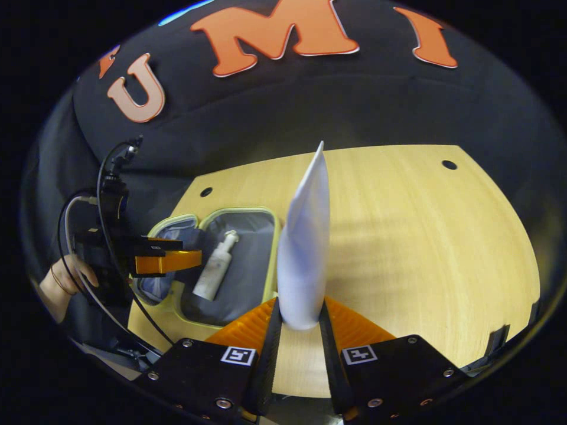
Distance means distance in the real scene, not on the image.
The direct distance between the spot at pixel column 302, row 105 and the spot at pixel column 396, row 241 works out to 18.3 inches.
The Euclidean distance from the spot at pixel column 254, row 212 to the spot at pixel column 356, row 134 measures 16.6 inches.
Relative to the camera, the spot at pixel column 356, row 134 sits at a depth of 20.8 inches.
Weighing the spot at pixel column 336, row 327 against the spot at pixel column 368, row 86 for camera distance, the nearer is the spot at pixel column 336, row 327.
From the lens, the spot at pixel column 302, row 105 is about 17.8 inches away.
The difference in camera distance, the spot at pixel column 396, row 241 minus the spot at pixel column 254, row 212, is -3.6 inches.
